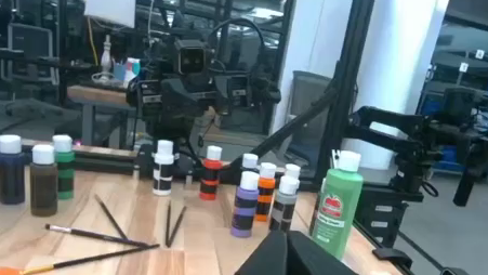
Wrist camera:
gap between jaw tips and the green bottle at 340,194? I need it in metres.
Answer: 0.369
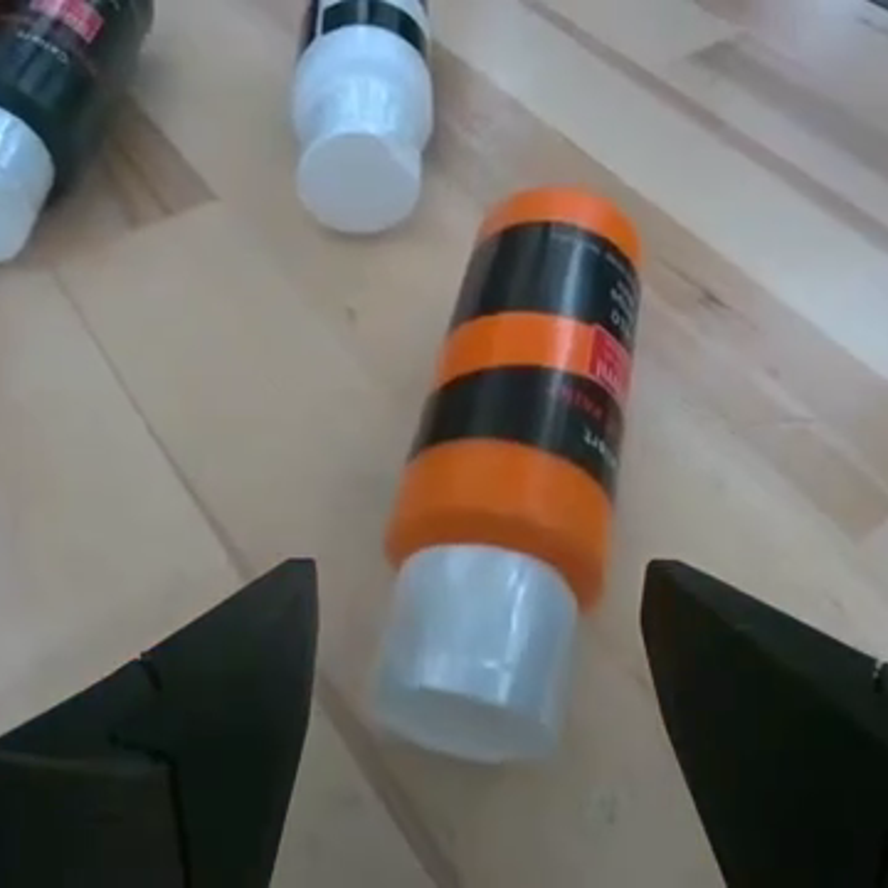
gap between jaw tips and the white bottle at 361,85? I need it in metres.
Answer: 0.120
